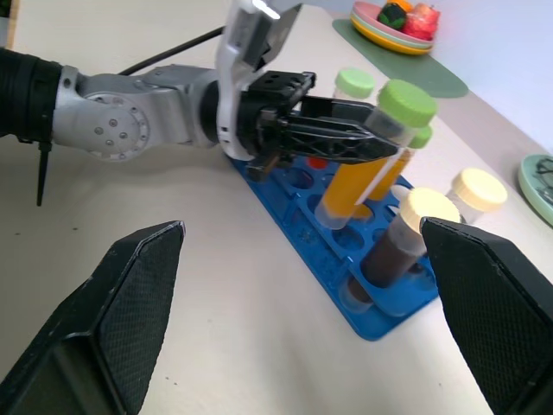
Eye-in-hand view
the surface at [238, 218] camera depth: 12.2 in
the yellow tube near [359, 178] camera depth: 9.9 in
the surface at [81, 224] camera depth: 10.3 in
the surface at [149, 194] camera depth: 11.7 in
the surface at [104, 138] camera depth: 9.6 in
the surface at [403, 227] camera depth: 8.5 in
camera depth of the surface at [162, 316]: 3.2 in
